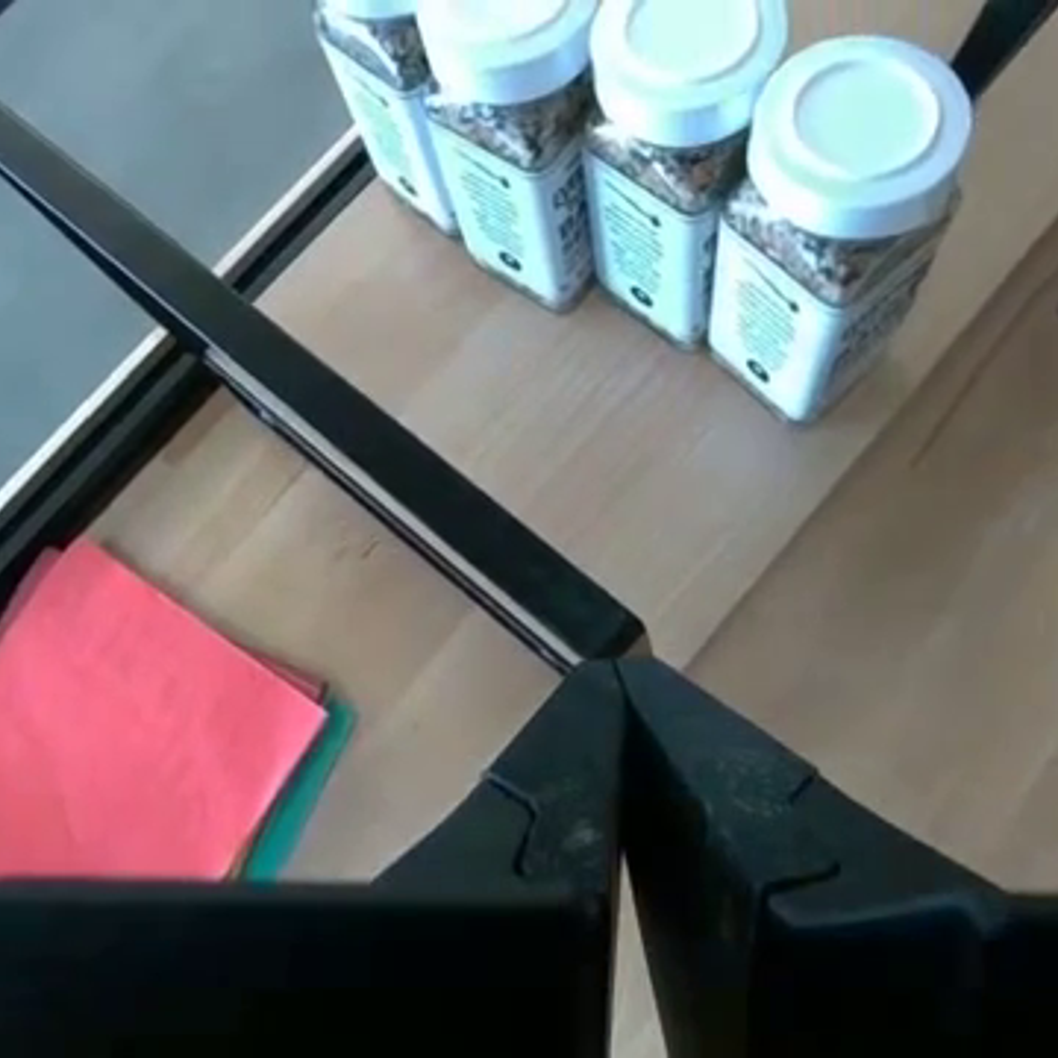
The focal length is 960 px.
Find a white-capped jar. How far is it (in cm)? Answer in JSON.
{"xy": [506, 48], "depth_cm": 21.8}
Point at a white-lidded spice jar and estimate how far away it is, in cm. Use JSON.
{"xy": [836, 218], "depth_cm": 19.5}
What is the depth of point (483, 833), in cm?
6.5
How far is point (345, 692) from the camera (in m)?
0.336
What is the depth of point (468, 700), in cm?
32.8
